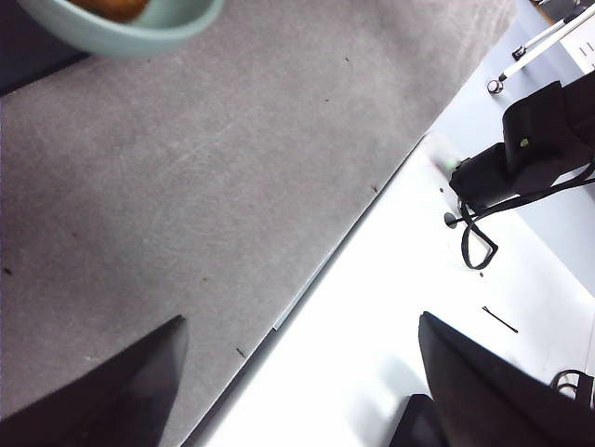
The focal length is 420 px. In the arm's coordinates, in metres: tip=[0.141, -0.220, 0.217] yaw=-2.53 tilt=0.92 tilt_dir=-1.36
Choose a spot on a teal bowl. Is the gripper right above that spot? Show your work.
Teal bowl: pixel (126, 39)
Going straight down, the gripper lands at: (171, 388)
Offset right in the picture ≈ -0.069 m
Offset up in the picture ≈ 0.162 m
Picture right, in the arm's axes = (cos(yaw), sin(yaw)) = (cos(-2.53), sin(-2.53)) = (-0.819, -0.574)
Picture up, in the arm's axes = (-sin(yaw), cos(yaw)) = (0.574, -0.819)
Move = offset right · picture right + offset up · picture up = -0.069 · (-0.819, -0.574) + 0.162 · (0.574, -0.819) = (0.149, -0.093) m
Goal = tip + move = (0.141, -0.220) + (0.149, -0.093) = (0.290, -0.313) m
Length of the move = √(0.149² + (-0.093)²) = 0.176 m
Lined up (within 0.02 m)? 0.176 ≥ 0.02, so no
